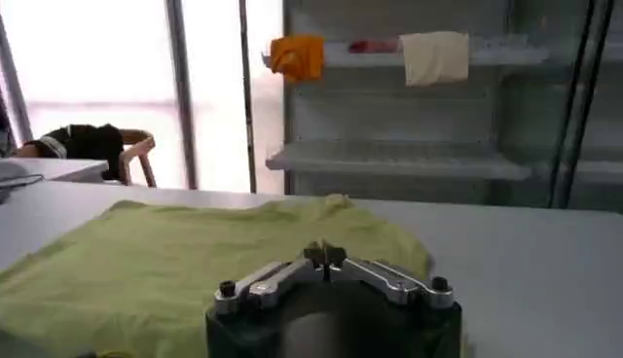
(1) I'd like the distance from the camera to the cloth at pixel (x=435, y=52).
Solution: 99.8 cm from the camera.
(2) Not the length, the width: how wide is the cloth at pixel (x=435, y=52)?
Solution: About 19.3 cm across.
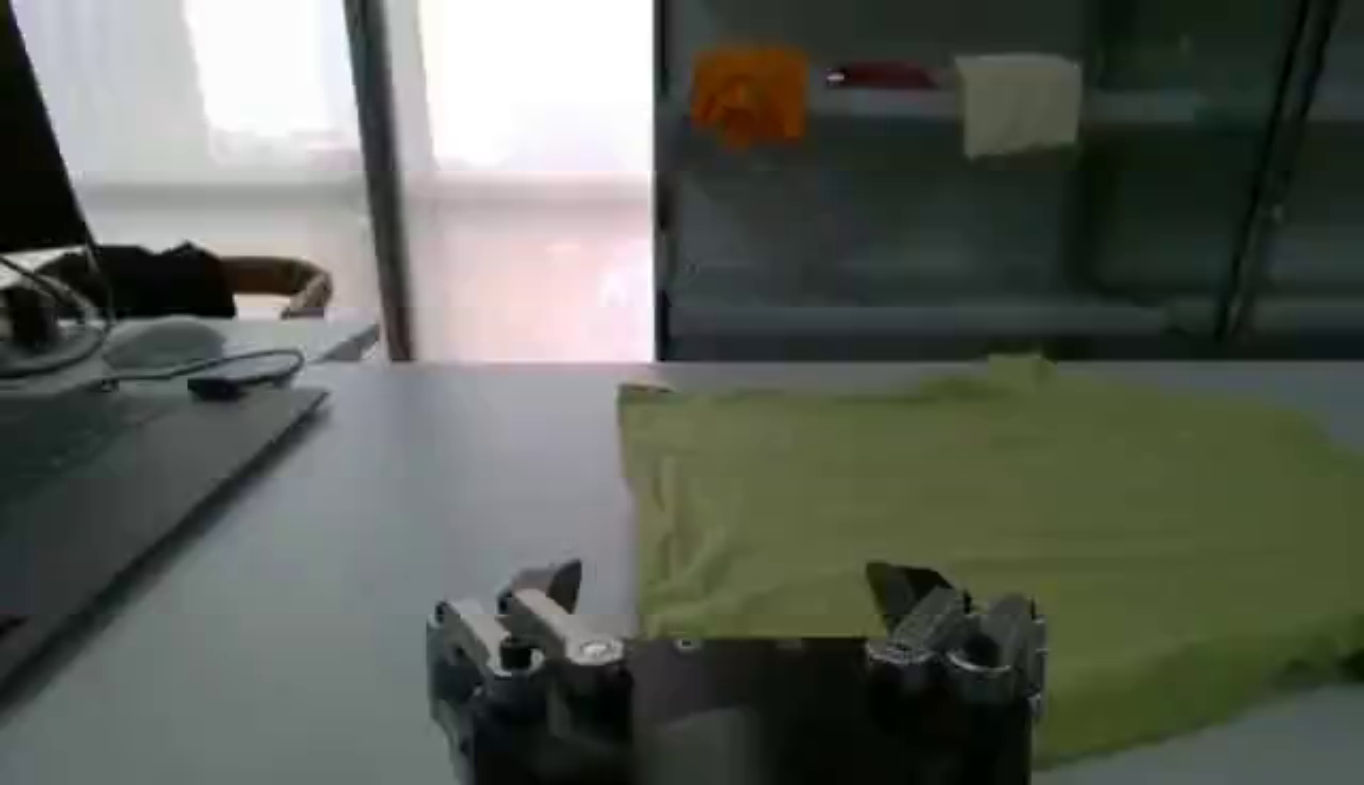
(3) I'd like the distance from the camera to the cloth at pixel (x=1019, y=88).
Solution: 113.8 cm from the camera.
